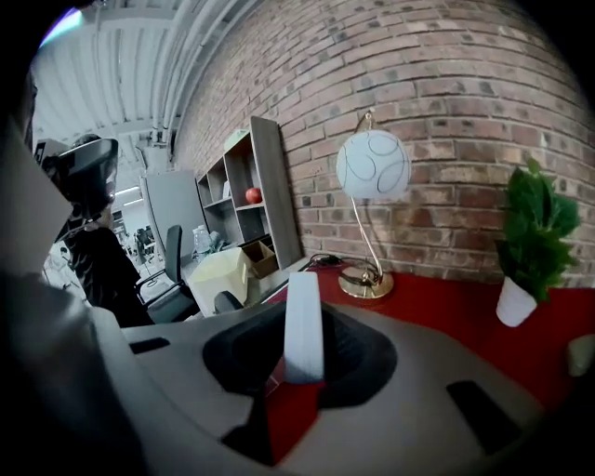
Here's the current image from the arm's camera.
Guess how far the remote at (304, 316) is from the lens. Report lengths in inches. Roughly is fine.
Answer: ~3 in
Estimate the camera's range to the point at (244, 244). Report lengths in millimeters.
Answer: ~618 mm
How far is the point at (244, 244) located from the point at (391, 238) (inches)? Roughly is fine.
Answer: ~23 in
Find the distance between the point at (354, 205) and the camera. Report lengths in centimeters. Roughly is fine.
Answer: ~37 cm
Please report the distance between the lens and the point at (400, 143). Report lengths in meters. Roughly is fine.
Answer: ~0.16 m
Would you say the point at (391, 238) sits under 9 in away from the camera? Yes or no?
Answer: no
